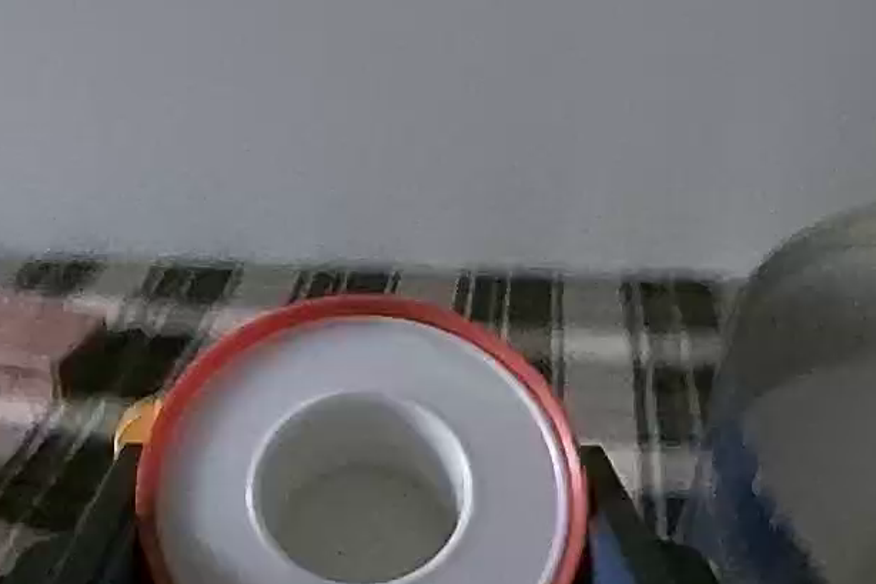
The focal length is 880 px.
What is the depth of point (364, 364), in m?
0.11
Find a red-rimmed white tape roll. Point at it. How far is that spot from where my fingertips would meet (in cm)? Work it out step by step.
Where the fingertips would meet: at (362, 481), depth ≈ 12.9 cm
Red-rimmed white tape roll: at (358, 494), depth ≈ 10.8 cm
Forward = object depth - fingertip depth = 10.8 - 12.9 = -2.1 cm
Right of the fingertips ≈ -0.1 cm
Down from the fingertips ≈ -0.4 cm
Straight-line distance = √(forward² + right² + down²) = √((-2.1)² + (-0.1)² + (-0.4)²) = 2.1 cm
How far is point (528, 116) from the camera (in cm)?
35.1
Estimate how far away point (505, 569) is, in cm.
9.6
